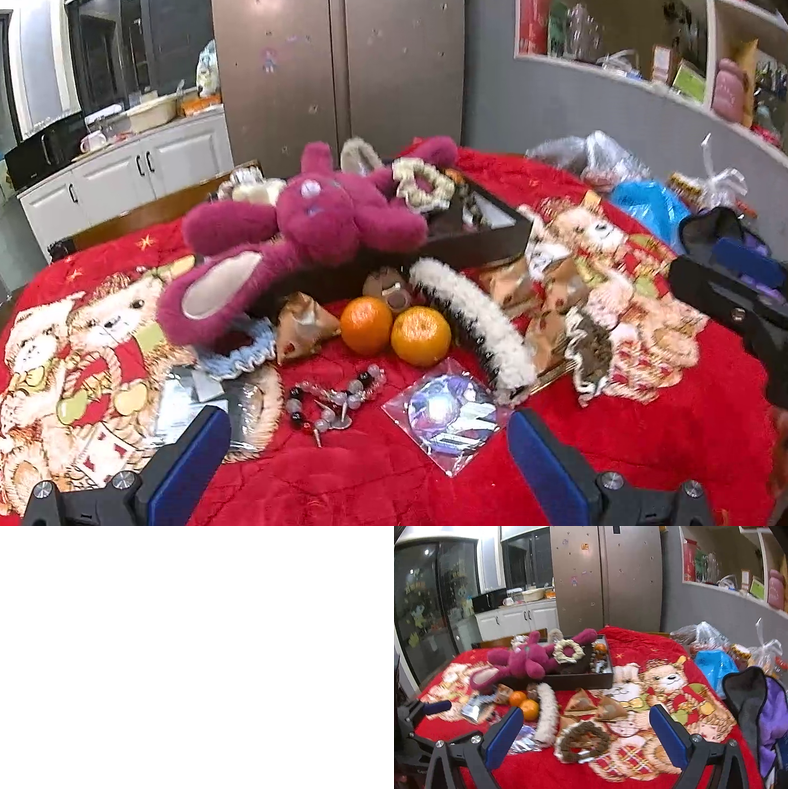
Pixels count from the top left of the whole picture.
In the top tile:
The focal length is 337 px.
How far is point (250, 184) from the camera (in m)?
0.32
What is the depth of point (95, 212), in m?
1.28
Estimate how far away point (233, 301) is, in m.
0.21
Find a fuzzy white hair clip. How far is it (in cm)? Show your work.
Pixel: (476, 335)
Edges: (460, 337), (500, 307)
Apparent size = sqrt((500 - 460)^2 + (337 - 307)^2) = 50 px
Physical size: about 3.4 cm
Distance from the camera = focal length * physical size / apparent size = 337 * 3.4 / 50 = 22.9 cm
